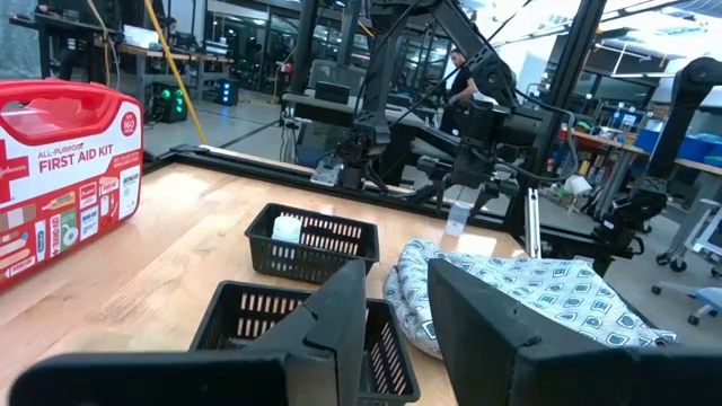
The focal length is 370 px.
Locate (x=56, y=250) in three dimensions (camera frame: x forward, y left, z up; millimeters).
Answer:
(366, 311, -45)

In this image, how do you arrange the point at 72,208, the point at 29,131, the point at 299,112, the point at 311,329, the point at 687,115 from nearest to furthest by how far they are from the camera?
the point at 311,329 < the point at 29,131 < the point at 72,208 < the point at 687,115 < the point at 299,112

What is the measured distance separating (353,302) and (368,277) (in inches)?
16.66

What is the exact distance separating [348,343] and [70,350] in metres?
0.330

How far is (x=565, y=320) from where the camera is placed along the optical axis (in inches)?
16.00

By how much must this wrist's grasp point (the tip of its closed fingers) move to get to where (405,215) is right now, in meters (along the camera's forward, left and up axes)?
(0.648, -0.076, 0.000)

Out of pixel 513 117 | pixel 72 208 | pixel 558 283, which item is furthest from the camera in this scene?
pixel 513 117

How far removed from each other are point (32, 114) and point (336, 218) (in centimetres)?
34.3

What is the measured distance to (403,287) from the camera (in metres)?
0.407

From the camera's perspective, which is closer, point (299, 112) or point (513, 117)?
point (513, 117)

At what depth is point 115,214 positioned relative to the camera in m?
0.448

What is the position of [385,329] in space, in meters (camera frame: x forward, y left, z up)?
(0.331, -0.019, -0.112)

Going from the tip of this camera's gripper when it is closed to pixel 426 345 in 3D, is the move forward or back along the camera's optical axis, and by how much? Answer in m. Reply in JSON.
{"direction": "forward", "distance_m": 0.233}

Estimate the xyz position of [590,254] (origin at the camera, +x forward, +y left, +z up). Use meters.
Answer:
(0.845, -0.528, -0.111)

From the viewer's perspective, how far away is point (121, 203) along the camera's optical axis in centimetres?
45.6

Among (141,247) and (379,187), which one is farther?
(379,187)

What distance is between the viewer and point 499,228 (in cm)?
80.7

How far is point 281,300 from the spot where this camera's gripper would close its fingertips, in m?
0.242

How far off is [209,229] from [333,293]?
0.491m

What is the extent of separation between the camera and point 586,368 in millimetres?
42

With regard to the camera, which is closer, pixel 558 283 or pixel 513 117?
pixel 558 283

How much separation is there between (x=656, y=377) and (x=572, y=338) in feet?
0.087

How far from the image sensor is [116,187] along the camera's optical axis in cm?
43.8

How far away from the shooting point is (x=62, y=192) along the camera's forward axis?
355 mm

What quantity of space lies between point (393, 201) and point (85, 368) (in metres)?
0.762

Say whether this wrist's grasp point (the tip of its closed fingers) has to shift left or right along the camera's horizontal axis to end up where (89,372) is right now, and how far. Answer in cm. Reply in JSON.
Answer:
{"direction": "left", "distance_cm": 3.7}

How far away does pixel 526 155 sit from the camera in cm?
76.6
